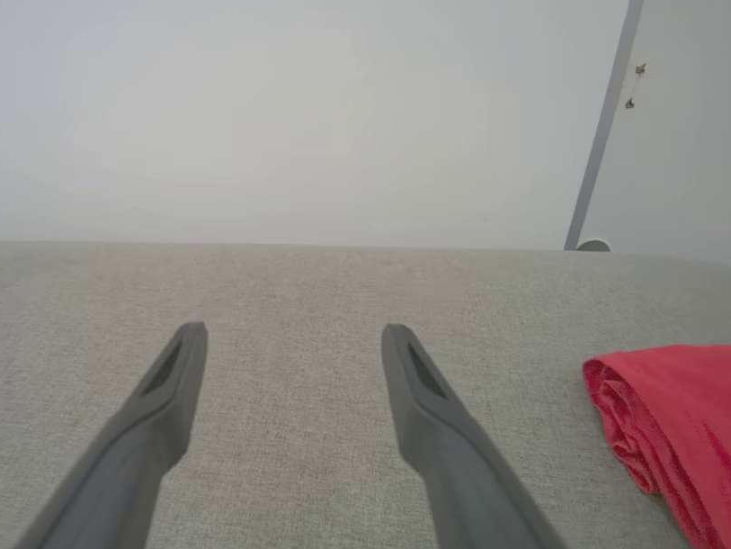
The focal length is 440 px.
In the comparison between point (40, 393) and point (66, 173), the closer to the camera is point (40, 393).
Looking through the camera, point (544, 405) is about 0.25 metres away.
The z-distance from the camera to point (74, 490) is 0.06 metres.
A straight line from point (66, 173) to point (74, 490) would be 0.67 metres long.
